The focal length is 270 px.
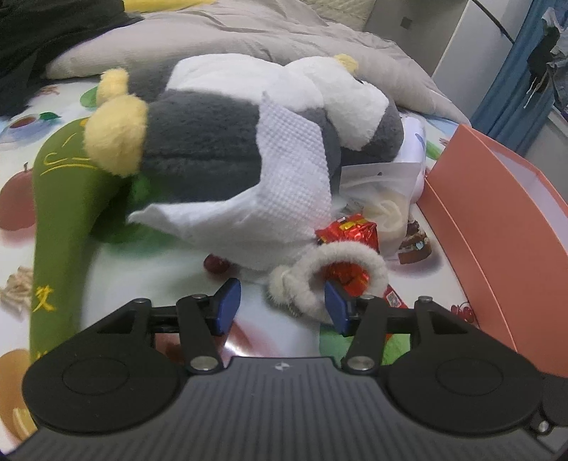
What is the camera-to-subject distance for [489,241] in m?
0.206

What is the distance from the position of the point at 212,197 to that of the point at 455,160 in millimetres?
265

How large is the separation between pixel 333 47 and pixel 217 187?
0.464 metres

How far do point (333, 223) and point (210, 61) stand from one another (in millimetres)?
162

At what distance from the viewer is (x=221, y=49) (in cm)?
34.8

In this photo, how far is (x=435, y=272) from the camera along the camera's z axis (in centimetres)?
23.9

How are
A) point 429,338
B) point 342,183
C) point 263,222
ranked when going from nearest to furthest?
point 429,338, point 263,222, point 342,183

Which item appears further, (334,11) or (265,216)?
(334,11)

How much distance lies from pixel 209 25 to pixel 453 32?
167.9 centimetres

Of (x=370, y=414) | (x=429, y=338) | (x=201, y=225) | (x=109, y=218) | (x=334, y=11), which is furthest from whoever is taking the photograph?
(x=334, y=11)

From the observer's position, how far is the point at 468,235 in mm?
233

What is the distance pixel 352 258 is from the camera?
6.61 inches

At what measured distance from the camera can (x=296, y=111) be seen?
0.179 metres

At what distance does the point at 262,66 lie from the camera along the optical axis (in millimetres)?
189

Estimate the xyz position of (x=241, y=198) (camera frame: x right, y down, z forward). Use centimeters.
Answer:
(-2.0, -1.2, 12.8)

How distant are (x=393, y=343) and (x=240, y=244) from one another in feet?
0.443

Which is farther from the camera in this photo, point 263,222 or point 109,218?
point 109,218

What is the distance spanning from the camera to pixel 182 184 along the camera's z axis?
0.143m

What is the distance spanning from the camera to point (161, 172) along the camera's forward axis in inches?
5.26

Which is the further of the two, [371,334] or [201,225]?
[201,225]

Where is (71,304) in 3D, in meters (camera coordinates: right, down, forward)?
(-0.122, 0.047, 0.111)

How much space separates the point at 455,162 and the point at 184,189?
280 mm

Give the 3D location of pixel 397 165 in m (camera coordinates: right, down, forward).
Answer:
(0.101, -0.050, 0.217)
